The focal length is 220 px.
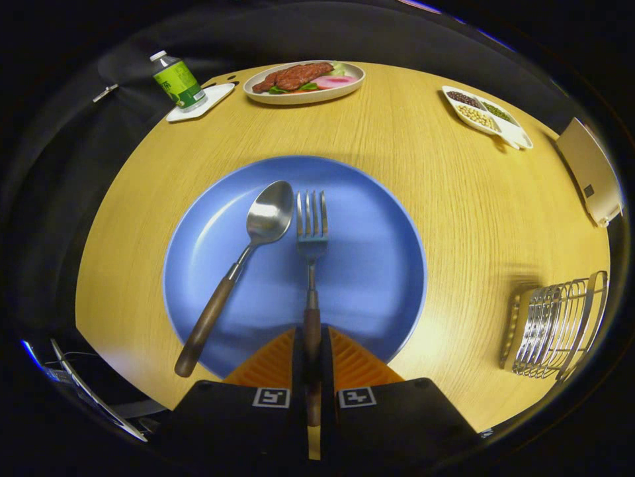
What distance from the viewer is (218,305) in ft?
0.470

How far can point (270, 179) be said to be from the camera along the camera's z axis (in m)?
0.189

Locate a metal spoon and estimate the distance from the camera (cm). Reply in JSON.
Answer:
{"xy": [247, 255], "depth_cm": 16.8}

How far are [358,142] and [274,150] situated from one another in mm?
94

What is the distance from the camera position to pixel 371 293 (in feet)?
0.488

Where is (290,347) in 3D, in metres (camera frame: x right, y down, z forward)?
(-0.015, 0.072, 0.109)

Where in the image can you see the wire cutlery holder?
(554, 324)

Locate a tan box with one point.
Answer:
(591, 172)

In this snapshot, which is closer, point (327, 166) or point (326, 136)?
point (327, 166)

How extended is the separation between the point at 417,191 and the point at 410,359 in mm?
167

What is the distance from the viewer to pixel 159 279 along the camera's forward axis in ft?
0.599

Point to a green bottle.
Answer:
(179, 81)

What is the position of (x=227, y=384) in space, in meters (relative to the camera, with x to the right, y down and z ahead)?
(-0.036, 0.067, 0.062)

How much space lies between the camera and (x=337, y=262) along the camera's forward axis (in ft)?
0.534

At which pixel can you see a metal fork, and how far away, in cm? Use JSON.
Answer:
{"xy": [311, 258], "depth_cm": 16.5}

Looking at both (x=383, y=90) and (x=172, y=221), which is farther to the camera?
(x=383, y=90)

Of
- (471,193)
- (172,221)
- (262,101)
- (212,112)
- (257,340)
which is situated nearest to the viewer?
(257,340)

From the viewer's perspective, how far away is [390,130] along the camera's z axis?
21.9 centimetres

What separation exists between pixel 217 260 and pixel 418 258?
16.0 cm

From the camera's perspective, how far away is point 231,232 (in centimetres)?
18.0

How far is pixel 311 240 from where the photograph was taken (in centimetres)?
17.0

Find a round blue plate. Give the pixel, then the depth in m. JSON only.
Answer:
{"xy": [376, 278], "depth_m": 0.153}

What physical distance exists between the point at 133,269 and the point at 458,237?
0.353m
